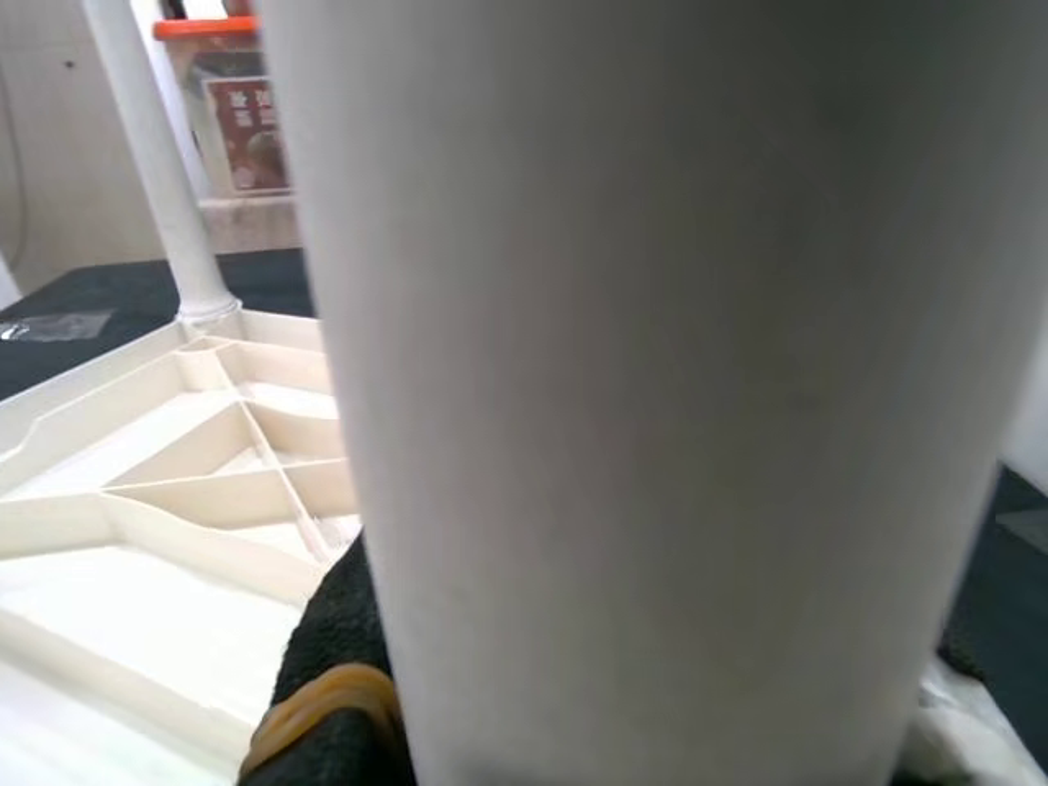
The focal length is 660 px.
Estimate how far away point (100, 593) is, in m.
0.236
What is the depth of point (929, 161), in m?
0.042
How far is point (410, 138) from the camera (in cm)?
4.7
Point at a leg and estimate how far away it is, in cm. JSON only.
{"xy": [655, 361], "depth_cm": 4.7}
